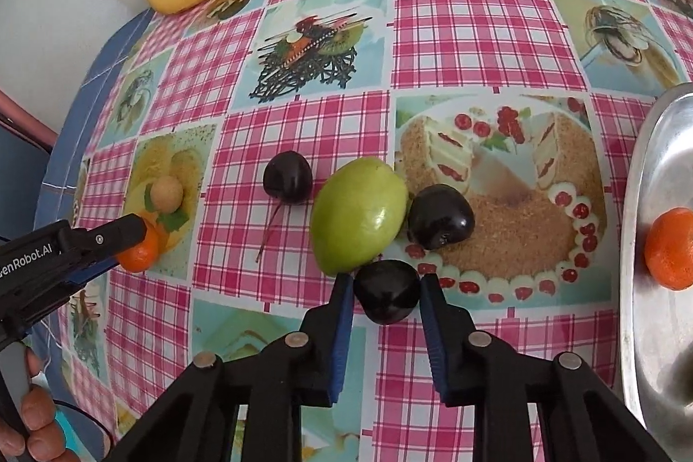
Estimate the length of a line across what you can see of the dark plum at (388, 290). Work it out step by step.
Actual span ~ 2.6 cm
Edge pixels: (377, 261), (401, 320)
Span in the image = sqrt((401 - 377)**2 + (320 - 261)**2) = 64 px
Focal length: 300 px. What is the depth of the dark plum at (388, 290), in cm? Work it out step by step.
Depth = focal length * actual span / span in the image = 300 * 2.6 / 64 = 12.2 cm
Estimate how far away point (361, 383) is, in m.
0.12
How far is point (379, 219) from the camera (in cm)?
11.5
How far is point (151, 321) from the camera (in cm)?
15.7
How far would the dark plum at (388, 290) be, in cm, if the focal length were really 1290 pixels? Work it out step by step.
Depth = focal length * actual span / span in the image = 1290 * 2.6 / 64 = 52.4 cm
